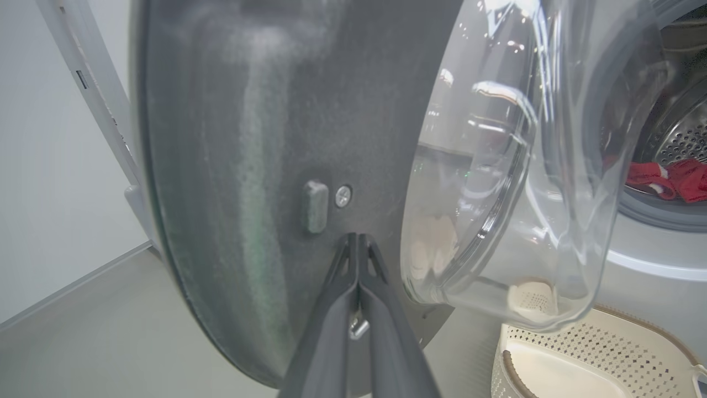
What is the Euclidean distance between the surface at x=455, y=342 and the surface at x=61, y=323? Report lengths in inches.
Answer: 33.2 inches or so.
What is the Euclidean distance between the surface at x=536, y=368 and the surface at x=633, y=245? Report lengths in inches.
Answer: 10.3 inches or so.
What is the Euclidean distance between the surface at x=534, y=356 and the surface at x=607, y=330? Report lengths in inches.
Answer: 5.0 inches or so.
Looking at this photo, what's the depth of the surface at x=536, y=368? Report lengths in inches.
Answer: It's 18.0 inches away.
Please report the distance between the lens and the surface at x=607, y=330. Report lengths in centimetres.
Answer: Depth: 41.8 centimetres.
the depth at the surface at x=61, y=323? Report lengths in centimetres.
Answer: Roughly 56.6 centimetres.
